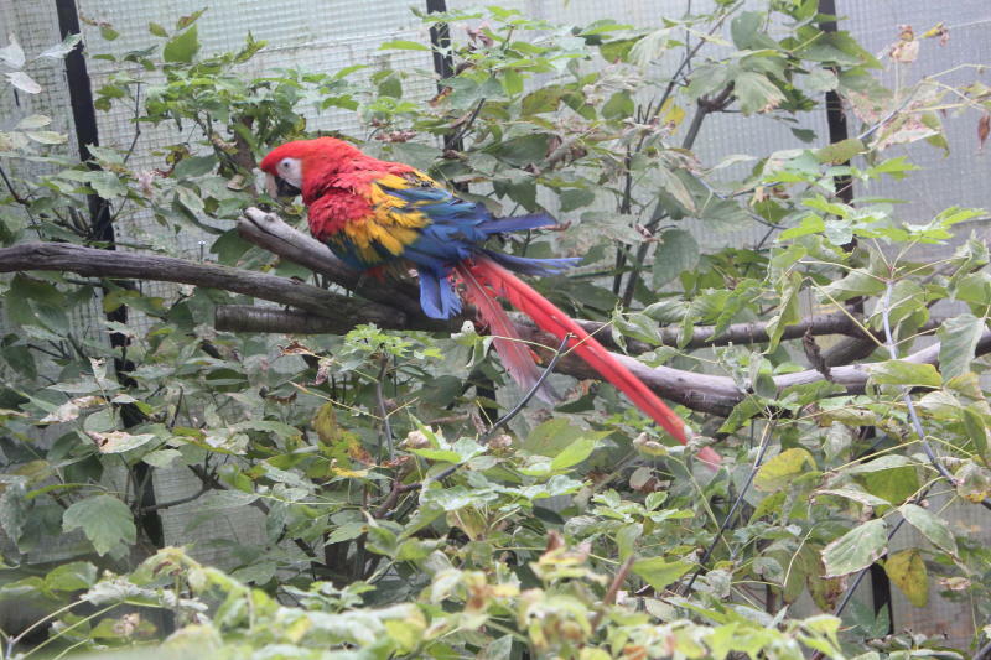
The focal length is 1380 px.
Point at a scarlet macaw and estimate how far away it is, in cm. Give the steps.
Position in the image: (442, 253)
Edge pixels: (283, 145), (717, 457)
Size in the image = √((717 - 283)² + (457 - 145)²) = 535 px
Physical size ≈ 86.1 cm
Distance = focal length · physical size / size in the image = 1380 · 86.1 / 535 = 222.1 cm
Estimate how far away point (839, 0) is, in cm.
283.8
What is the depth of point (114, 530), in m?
1.87
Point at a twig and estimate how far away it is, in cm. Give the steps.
Position in the image: (483, 440)
Edge pixels: (374, 516), (572, 336)
Size in the image = √((572 - 374)² + (516 - 336)²) = 268 px
Physical size ≈ 33.7 cm
Distance = focal length · physical size / size in the image = 1380 · 33.7 / 268 = 173.5 cm
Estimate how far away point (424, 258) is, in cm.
220.2
